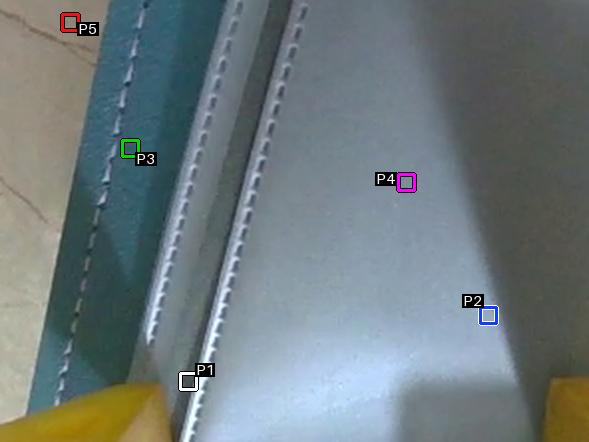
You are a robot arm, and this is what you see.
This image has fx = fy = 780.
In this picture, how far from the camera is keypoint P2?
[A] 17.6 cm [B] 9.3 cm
[B] 9.3 cm
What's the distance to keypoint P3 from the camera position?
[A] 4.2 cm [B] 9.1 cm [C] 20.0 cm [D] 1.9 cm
[B] 9.1 cm
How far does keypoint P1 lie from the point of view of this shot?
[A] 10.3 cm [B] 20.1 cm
[A] 10.3 cm
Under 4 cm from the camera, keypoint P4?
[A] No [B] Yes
[A] No
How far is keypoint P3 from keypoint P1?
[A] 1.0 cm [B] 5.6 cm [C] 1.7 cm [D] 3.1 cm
[D] 3.1 cm
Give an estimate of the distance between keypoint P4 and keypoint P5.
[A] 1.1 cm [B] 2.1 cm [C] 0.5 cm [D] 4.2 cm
[D] 4.2 cm
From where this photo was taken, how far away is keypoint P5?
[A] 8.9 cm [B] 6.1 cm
[A] 8.9 cm
